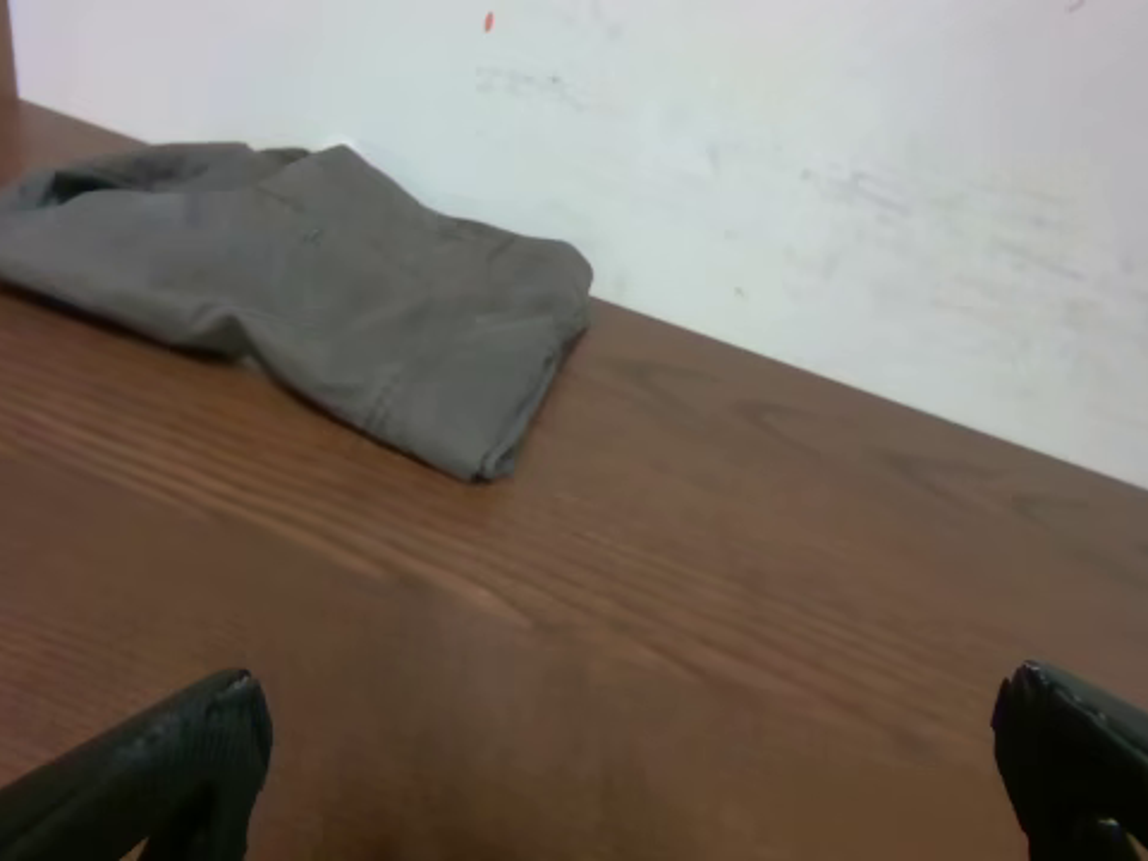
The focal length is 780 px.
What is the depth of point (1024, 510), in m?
0.54
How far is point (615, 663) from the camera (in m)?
0.32
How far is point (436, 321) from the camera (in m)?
0.43
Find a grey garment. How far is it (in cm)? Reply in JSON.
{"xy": [264, 254], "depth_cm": 42.7}
